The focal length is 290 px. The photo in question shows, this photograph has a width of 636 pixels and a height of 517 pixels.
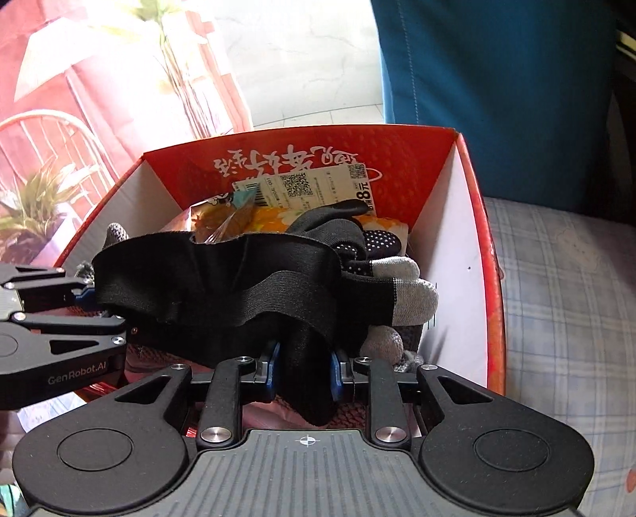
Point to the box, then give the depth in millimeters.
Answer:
[477, 239], 125 millimeters

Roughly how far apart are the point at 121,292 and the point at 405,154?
217mm

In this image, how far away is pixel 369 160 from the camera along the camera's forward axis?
21.4 cm

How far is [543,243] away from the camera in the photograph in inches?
9.80

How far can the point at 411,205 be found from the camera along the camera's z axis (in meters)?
0.235

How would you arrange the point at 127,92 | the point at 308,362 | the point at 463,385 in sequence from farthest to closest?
the point at 127,92, the point at 308,362, the point at 463,385

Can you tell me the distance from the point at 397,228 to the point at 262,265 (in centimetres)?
14.2

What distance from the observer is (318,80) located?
1559 mm

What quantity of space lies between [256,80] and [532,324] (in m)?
1.951

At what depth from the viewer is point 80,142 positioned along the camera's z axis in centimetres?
41.5

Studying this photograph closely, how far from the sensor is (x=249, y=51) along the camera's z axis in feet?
4.622

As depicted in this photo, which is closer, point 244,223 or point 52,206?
point 244,223

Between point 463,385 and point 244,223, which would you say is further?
point 244,223

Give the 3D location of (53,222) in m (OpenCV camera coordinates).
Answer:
(-0.472, -0.105, 0.405)

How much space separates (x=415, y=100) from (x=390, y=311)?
275mm

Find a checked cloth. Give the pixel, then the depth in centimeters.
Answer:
[557,298], 20.8 centimeters

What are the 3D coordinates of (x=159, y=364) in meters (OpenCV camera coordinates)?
(-0.097, 0.058, 0.177)

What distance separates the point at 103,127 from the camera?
452 mm

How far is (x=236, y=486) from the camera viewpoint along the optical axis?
4.2 cm
